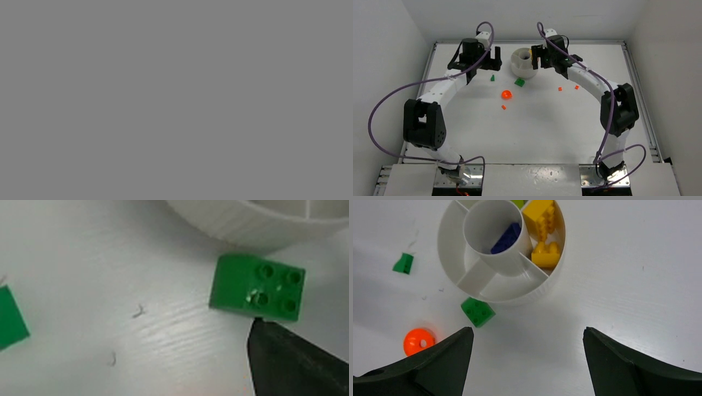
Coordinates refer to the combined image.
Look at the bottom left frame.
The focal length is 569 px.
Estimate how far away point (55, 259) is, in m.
0.34
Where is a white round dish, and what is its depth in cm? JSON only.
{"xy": [220, 214], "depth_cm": 27.8}
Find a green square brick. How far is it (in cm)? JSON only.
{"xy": [259, 287], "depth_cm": 32.4}
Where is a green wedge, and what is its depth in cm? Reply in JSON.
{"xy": [9, 318], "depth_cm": 31.3}
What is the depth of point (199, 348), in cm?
33.3
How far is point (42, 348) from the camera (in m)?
0.33
